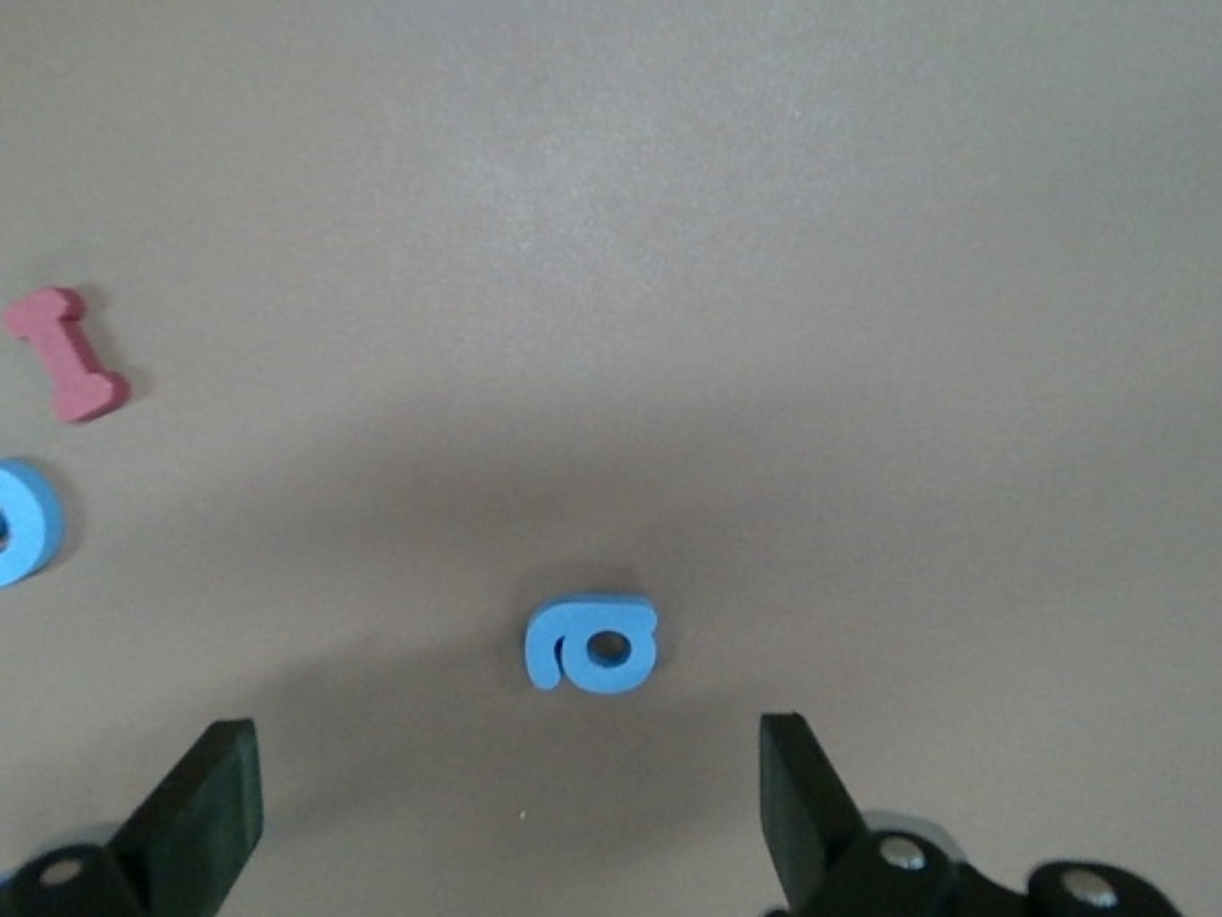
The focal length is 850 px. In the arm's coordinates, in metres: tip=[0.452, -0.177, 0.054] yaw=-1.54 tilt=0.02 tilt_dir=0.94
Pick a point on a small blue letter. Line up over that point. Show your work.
Small blue letter: at (559, 636)
Spot straight below the gripper: (528, 625)
Error right in the image: about 0.008 m
Error up in the image: about -0.003 m
Image right, in the arm's axes = (cos(yaw), sin(yaw)) = (cos(-1.54), sin(-1.54)) = (0.031, -1.000)
Image up, in the arm's axes = (-sin(yaw), cos(yaw)) = (1.000, 0.031)
Move = error right * image right + error up * image up = 0.008 * (0.031, -1.000) + (-0.003) * (1.000, 0.031) = (-0.003, -0.008) m
New position = tip + move = (0.452, -0.177) + (-0.003, -0.008) = (0.449, -0.185) m
Distance to move = sqrt((-0.003)^2 + (-0.008)^2) = 0.009 m
Lined up already (within 0.02 m)? 0.009 < 0.02, so yes
